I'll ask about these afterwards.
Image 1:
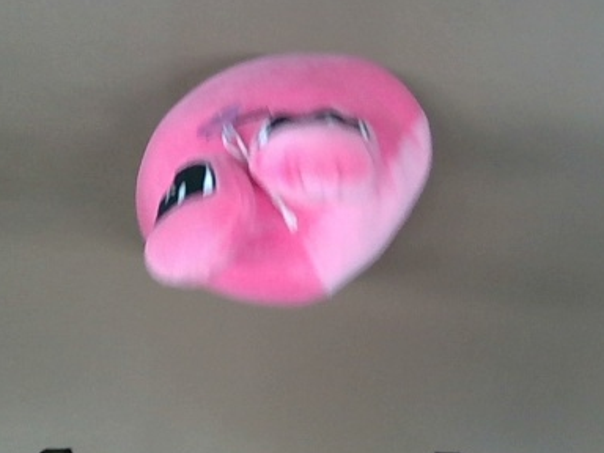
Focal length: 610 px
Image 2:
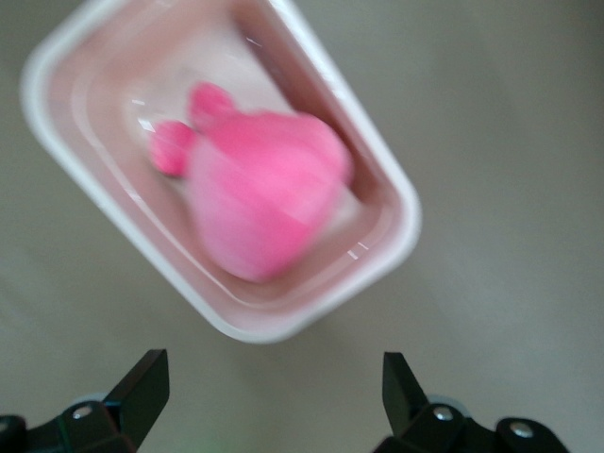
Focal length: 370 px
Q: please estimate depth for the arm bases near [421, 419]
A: 103 millimeters
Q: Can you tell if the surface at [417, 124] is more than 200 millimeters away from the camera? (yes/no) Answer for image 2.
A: yes
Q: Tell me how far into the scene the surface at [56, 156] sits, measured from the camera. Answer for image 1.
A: 439 millimeters
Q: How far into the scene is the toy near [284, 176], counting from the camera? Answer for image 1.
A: 254 millimeters
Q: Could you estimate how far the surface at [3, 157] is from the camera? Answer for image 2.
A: 439 millimeters
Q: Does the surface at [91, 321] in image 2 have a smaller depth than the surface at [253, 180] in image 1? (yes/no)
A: no
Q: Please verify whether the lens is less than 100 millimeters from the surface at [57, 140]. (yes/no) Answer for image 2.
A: no
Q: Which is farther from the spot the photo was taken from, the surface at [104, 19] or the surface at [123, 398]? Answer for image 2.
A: the surface at [104, 19]
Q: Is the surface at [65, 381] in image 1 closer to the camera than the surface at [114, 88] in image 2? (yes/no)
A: no
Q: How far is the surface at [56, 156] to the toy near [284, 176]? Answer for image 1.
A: 253 millimeters
